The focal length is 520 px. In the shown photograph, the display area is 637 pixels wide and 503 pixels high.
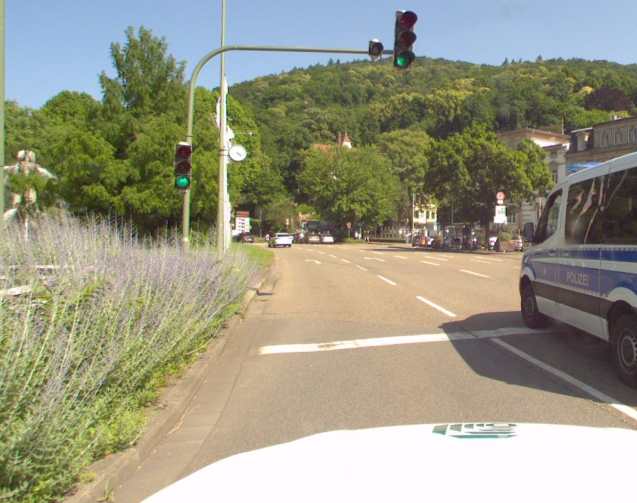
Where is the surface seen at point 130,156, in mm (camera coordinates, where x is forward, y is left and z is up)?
(41955, 12572, 6785)

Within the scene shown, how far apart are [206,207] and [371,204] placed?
3676cm

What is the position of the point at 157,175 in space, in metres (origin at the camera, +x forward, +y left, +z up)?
(48.23, 12.43, 6.34)

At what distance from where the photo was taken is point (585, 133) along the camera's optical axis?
170 feet

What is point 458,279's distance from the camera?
16.0m

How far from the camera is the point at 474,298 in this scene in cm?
1138

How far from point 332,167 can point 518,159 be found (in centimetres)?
4338

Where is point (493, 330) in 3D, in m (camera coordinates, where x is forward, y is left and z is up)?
(7.66, -2.70, -1.22)

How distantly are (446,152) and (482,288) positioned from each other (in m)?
27.2

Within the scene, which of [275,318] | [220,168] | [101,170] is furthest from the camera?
[101,170]

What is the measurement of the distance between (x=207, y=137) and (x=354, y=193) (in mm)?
32682

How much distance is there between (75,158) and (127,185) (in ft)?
31.2

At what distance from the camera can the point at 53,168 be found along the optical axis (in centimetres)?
4436

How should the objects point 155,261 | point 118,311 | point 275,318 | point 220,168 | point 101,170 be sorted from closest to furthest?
1. point 118,311
2. point 155,261
3. point 275,318
4. point 220,168
5. point 101,170

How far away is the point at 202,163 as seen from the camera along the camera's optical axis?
41221 mm

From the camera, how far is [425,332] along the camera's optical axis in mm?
7848

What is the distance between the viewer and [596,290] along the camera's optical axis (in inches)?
202

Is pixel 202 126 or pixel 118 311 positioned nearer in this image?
pixel 118 311

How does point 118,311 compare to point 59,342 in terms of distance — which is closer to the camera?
point 59,342

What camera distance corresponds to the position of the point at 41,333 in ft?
11.3

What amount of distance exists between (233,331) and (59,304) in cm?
543

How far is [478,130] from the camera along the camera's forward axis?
3904cm

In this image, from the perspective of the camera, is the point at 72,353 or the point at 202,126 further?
the point at 202,126
